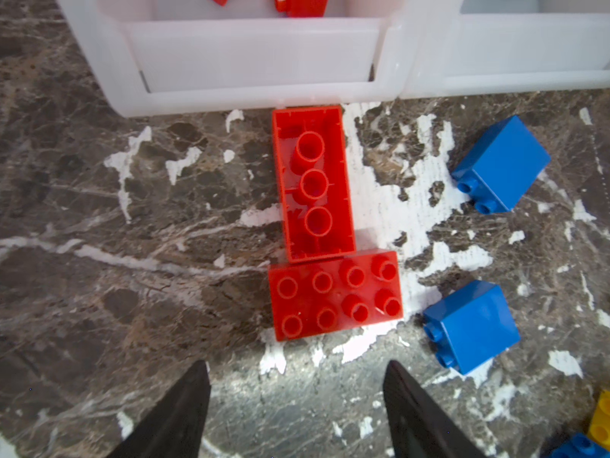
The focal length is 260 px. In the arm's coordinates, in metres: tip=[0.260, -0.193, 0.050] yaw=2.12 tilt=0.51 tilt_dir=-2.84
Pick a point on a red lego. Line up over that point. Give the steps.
Red lego: at (336, 294)
Where the gripper would land: (285, 347)
Offset right in the image ≈ 0.024 m
Offset up in the image ≈ 0.022 m
Image right, in the arm's axes = (cos(yaw), sin(yaw)) = (cos(2.12), sin(2.12)) = (-0.522, 0.853)
Image up, in the arm's axes = (-sin(yaw), cos(yaw)) = (-0.853, -0.522)
Move = offset right * image right + offset up * image up = 0.024 * (-0.522, 0.853) + 0.022 * (-0.853, -0.522) = (-0.031, 0.009) m
Goal = tip + move = (0.260, -0.193) + (-0.031, 0.009) = (0.229, -0.184) m
Distance to move = sqrt((-0.031)^2 + 0.009^2) = 0.032 m
Lined up before moving (within 0.02 m)? 0.032 >= 0.02, so no
